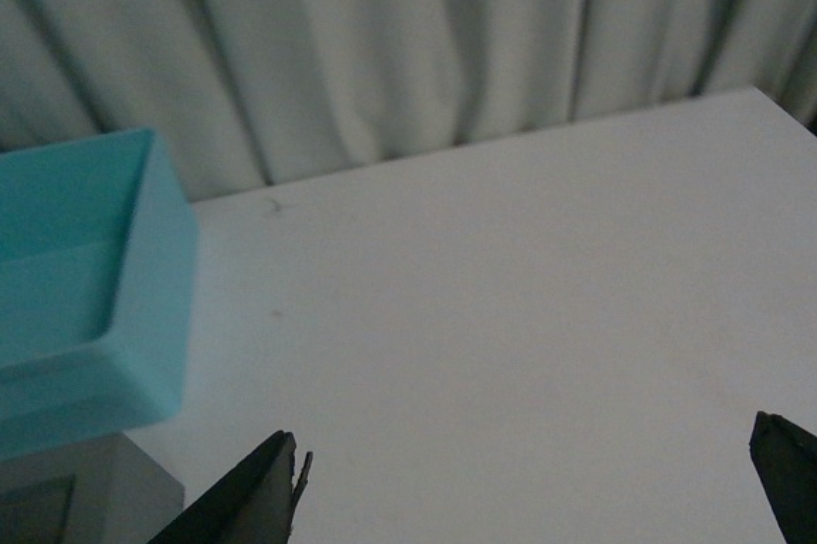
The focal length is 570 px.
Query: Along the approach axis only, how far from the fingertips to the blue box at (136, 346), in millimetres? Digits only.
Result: 218
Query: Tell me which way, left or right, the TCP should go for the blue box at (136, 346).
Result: left
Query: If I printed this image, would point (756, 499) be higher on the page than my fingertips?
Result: no
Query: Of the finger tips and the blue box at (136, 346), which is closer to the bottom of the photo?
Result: the finger tips
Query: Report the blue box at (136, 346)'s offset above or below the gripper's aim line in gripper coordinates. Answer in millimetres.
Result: down by 127
